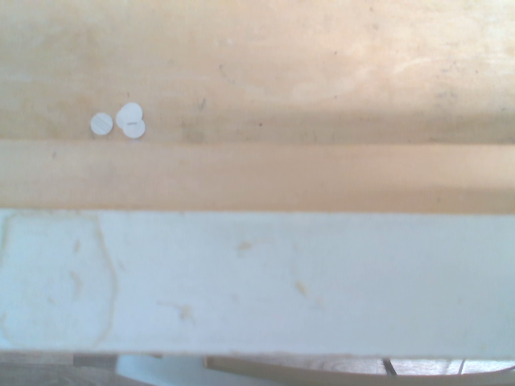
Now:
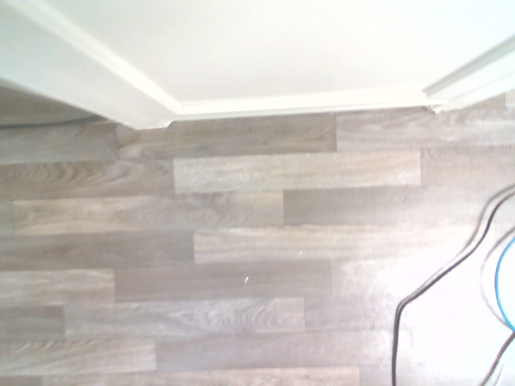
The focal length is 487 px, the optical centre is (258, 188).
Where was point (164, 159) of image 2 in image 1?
out of view
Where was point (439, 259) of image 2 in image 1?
out of view
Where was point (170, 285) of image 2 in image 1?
out of view
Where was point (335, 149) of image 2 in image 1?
out of view
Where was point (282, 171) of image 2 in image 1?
out of view
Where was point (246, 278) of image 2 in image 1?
out of view
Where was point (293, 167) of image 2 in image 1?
out of view
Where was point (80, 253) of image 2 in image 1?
out of view
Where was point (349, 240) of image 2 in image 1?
out of view
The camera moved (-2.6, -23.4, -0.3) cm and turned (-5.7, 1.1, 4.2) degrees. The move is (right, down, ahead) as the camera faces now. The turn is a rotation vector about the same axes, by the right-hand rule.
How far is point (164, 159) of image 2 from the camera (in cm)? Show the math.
Same point in image 1: out of view, so can't triangulate
Estimated depth ≈ 32.1 cm
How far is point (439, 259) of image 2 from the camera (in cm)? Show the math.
Same point in image 1: out of view, so can't triangulate
Estimated depth ≈ 31.2 cm
